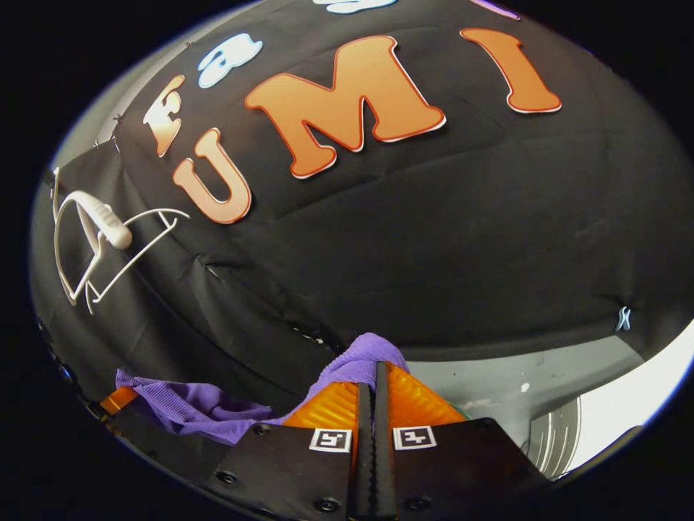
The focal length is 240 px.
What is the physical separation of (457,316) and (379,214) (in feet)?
1.588

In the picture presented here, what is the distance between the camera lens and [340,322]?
88.6cm

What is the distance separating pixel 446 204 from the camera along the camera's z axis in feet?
1.549

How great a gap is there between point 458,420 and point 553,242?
0.636 meters

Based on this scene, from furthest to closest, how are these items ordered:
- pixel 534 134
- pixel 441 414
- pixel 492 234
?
1. pixel 492 234
2. pixel 534 134
3. pixel 441 414

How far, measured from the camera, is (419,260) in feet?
1.931

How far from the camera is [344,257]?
645mm

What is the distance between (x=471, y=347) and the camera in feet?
2.681

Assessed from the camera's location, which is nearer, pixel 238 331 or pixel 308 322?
pixel 238 331

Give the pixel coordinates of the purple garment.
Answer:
[193, 409]

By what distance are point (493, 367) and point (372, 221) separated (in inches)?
33.96

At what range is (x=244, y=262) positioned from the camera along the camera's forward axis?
0.807m

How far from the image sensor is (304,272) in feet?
2.397

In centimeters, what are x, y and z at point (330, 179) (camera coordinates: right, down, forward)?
(-4.0, -20.8, 49.8)

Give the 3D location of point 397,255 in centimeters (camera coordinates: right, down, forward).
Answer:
(13.3, -1.4, 59.7)

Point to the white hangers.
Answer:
(95,242)

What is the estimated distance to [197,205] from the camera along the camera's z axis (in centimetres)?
63.6

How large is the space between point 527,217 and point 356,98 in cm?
49.4

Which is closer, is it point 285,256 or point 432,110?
point 432,110
